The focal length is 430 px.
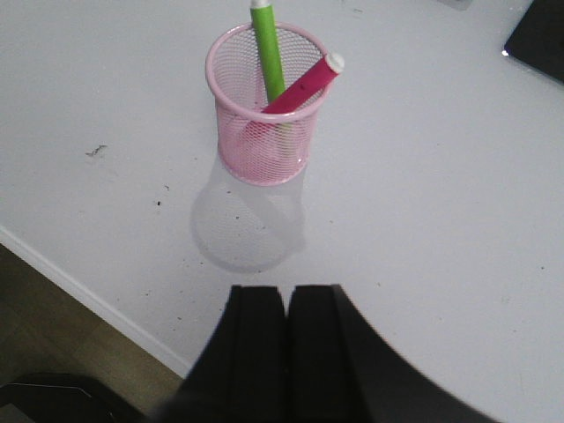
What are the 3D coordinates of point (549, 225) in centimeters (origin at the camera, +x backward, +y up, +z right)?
(-37.9, -2.1, 23.4)

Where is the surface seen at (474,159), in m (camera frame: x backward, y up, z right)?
(-0.404, 0.039, 0.180)

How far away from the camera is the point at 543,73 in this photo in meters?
0.459

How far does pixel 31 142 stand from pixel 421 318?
1.155ft

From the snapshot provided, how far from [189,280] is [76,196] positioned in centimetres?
11.8

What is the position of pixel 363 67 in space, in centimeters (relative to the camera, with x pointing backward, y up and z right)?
(-44.4, 13.7, 8.6)

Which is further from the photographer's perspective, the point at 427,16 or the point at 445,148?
the point at 427,16

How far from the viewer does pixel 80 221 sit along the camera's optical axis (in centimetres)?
34.6

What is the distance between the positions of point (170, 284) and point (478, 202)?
0.270m

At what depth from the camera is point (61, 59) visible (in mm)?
416

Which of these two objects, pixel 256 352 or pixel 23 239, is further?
pixel 23 239

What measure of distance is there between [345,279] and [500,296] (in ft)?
0.408

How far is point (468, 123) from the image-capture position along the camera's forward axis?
0.422 meters

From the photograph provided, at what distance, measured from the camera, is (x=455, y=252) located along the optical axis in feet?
1.181

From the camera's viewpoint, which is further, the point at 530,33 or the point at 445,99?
the point at 530,33

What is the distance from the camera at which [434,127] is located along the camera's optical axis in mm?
417

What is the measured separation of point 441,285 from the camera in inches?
13.64

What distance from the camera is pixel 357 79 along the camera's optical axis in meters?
0.436

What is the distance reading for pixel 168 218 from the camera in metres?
0.353

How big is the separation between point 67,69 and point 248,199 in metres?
0.217

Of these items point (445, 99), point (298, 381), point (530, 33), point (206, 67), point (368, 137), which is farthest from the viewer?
point (530, 33)

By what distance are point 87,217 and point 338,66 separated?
8.88 inches

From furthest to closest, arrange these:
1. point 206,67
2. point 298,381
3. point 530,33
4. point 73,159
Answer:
point 530,33 > point 73,159 > point 206,67 > point 298,381
